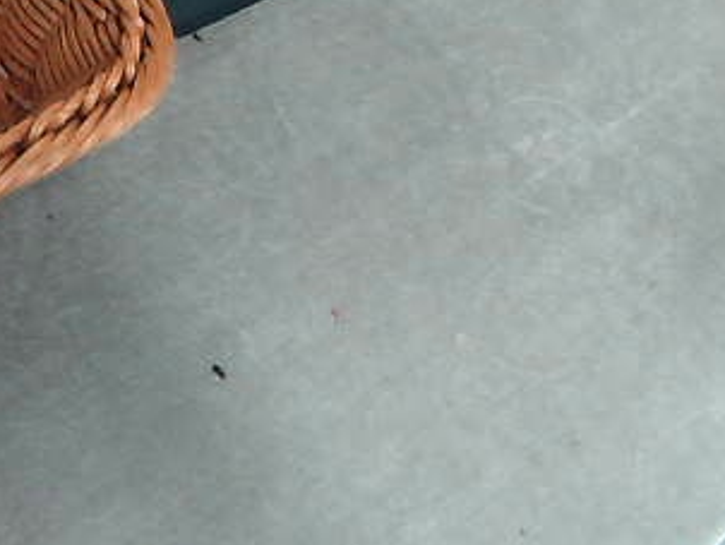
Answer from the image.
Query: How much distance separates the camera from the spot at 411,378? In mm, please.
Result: 370
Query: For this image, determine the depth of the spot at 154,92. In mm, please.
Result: 320
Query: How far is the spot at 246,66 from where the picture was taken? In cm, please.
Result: 39.9
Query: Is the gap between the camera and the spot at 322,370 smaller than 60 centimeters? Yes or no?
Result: yes
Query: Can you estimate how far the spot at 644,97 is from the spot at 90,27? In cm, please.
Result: 21.9
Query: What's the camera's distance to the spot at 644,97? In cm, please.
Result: 43.7
